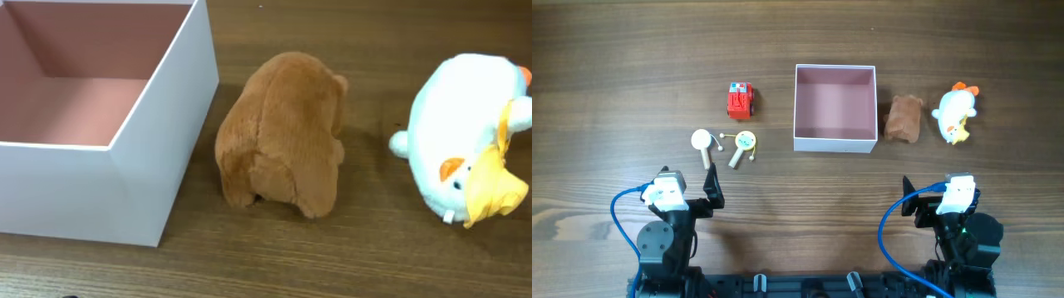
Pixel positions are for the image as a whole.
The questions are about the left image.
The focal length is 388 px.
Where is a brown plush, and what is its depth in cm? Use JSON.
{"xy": [283, 137], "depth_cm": 22.6}
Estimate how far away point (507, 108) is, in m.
0.236
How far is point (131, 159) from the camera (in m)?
0.209
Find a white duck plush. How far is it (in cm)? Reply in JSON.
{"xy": [462, 141], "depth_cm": 24.3}
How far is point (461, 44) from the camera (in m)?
0.417
